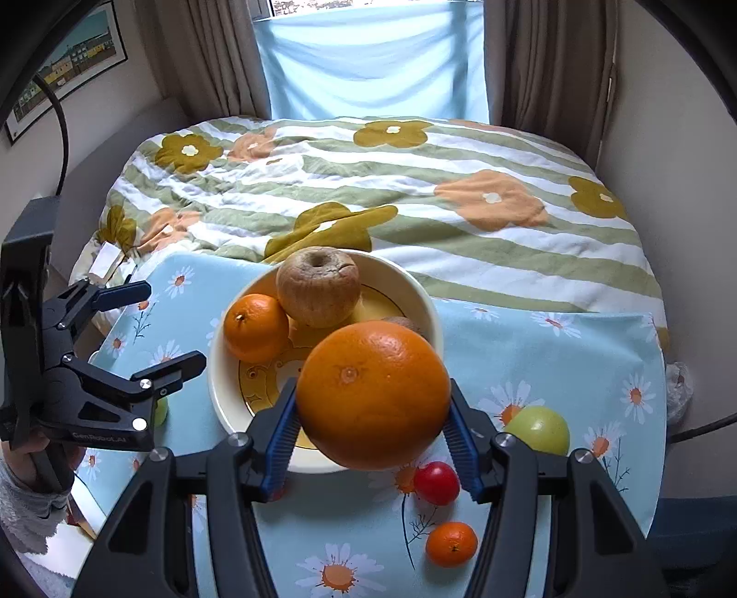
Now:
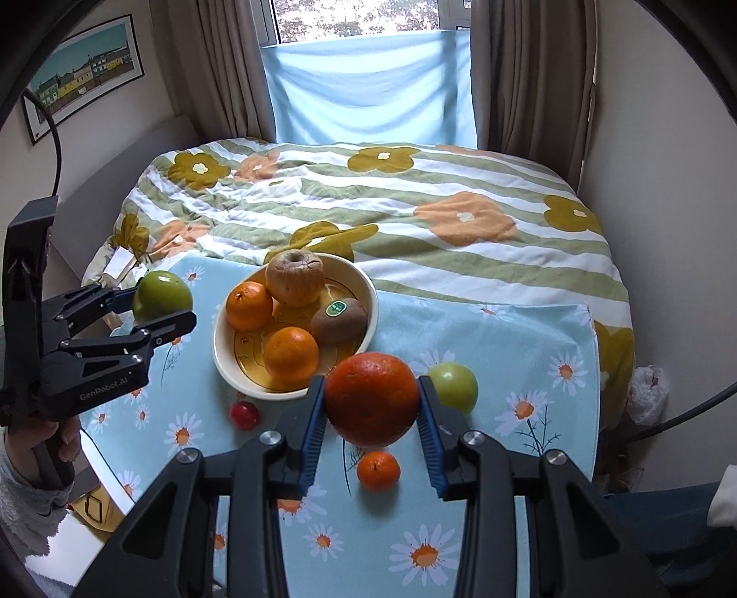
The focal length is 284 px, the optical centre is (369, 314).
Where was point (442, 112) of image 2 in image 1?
[452, 86]
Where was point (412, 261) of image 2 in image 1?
[441, 249]
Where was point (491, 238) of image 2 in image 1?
[522, 223]
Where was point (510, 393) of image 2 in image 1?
[588, 428]
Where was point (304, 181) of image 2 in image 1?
[305, 158]
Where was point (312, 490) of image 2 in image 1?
[365, 564]
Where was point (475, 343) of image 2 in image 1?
[550, 369]
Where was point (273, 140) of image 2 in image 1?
[268, 118]
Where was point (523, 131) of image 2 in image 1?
[539, 108]
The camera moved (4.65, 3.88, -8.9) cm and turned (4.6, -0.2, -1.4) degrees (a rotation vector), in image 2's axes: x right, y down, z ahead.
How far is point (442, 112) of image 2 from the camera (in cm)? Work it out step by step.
In image 1: (452, 86)
Lens distortion: too large to triangulate
Estimated depth: about 113.7 cm
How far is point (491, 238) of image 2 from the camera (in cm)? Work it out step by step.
In image 1: (522, 223)
Lens distortion: too large to triangulate
Estimated depth: about 65.9 cm
